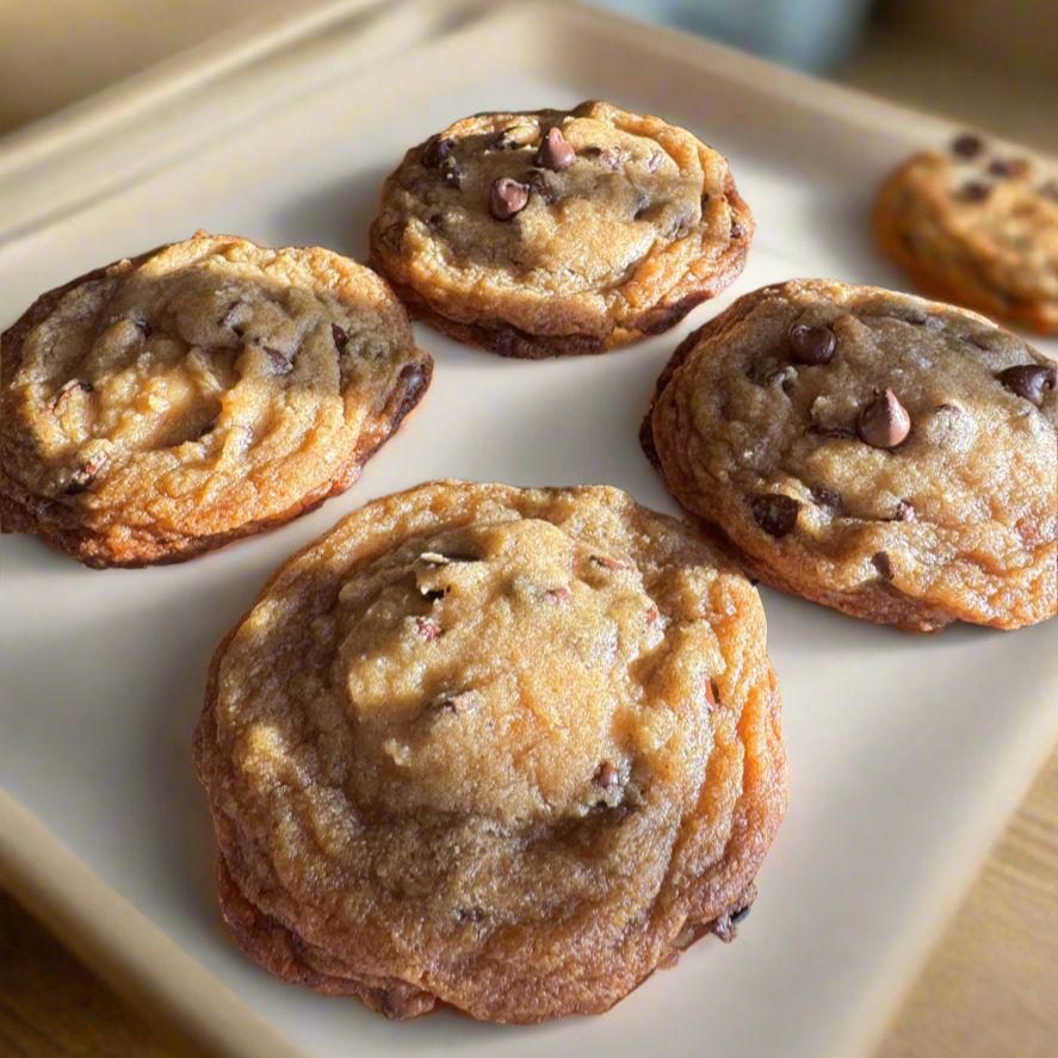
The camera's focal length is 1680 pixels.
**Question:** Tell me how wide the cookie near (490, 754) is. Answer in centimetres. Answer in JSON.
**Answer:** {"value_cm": 8.1}

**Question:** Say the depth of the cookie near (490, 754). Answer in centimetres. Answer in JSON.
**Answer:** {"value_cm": 23.2}

